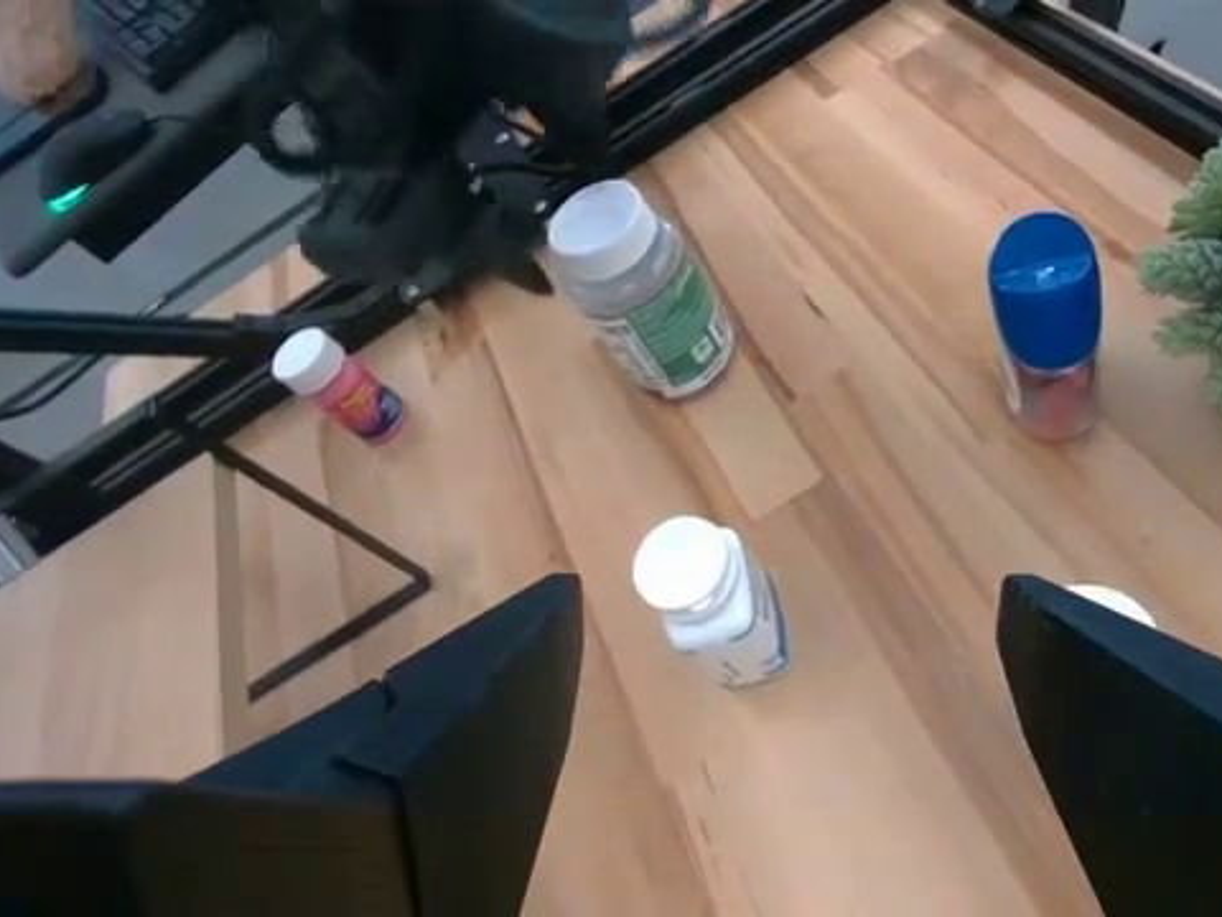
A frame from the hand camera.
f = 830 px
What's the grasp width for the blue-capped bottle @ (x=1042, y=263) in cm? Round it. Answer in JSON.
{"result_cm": 4}
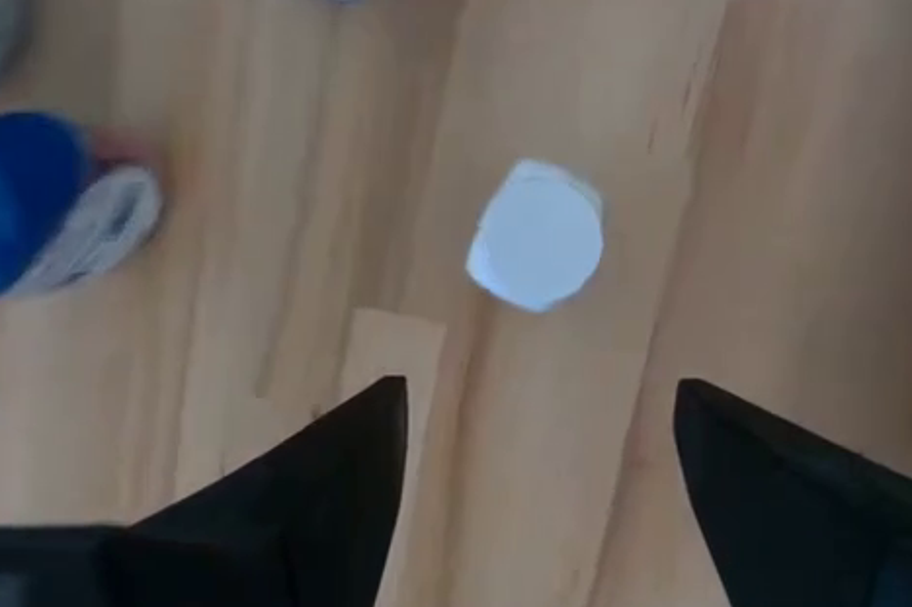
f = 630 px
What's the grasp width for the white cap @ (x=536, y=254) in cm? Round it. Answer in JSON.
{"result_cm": 4}
